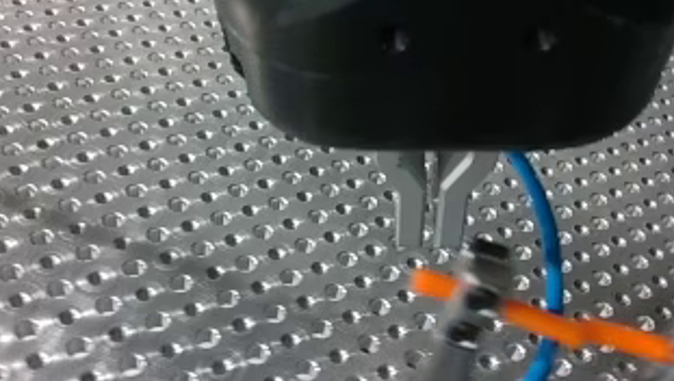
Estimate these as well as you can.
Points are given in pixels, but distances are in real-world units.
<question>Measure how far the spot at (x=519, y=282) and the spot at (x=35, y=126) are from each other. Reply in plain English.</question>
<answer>The spot at (x=519, y=282) and the spot at (x=35, y=126) are 24.3cm apart.</answer>
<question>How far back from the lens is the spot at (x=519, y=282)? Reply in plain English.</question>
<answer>From the lens, the spot at (x=519, y=282) is about 30.7cm away.</answer>
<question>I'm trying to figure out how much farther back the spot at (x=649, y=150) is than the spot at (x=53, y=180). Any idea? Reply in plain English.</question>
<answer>The extra depth of the spot at (x=649, y=150) over the spot at (x=53, y=180) is 10.2cm.</answer>
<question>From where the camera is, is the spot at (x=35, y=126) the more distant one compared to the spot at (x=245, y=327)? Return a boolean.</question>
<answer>true</answer>
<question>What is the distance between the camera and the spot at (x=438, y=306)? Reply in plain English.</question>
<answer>From the viewpoint of this photo, the spot at (x=438, y=306) is 28.6cm away.</answer>
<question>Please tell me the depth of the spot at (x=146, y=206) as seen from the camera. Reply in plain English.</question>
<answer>Measured from the camera, the spot at (x=146, y=206) is 30.0cm away.</answer>
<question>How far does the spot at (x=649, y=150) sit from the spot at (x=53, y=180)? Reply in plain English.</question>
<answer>A straight line from the spot at (x=53, y=180) to the spot at (x=649, y=150) would be 33.8cm long.</answer>
